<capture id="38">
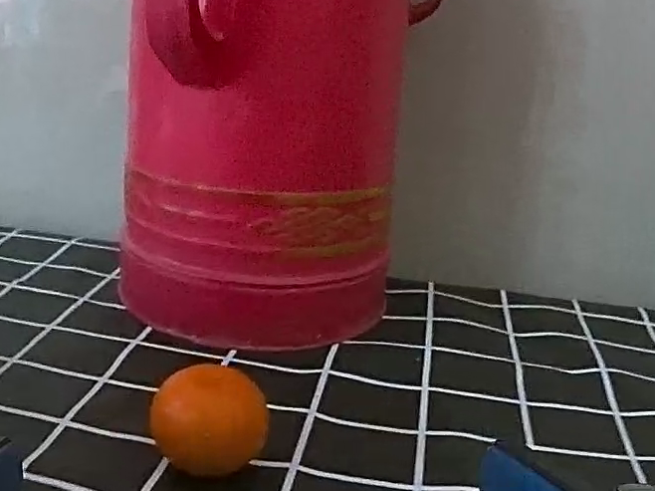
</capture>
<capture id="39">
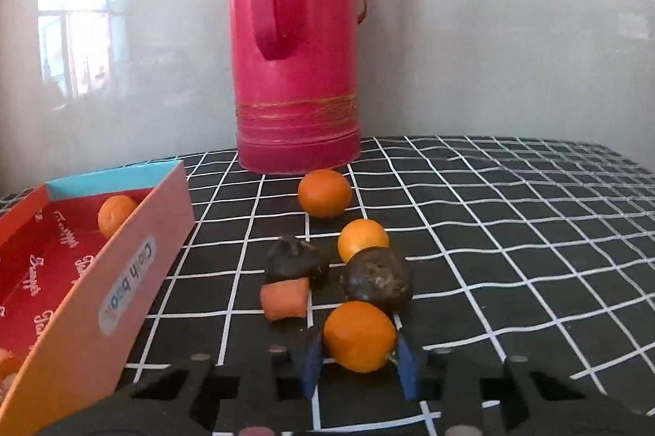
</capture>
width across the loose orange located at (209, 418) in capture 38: 4 centimeters.
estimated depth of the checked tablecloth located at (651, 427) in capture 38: 30 centimeters.
